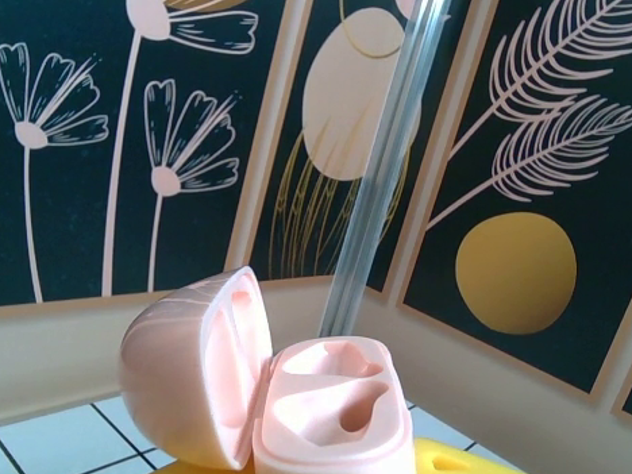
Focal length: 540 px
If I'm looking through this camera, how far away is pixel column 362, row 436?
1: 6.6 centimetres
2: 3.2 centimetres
1
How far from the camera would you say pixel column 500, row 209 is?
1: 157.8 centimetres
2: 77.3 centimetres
2
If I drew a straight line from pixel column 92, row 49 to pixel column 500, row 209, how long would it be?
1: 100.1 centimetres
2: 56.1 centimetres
2
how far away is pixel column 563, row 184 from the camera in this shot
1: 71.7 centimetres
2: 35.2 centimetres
1
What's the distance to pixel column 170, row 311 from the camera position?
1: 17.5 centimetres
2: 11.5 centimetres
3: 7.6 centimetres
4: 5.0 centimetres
3
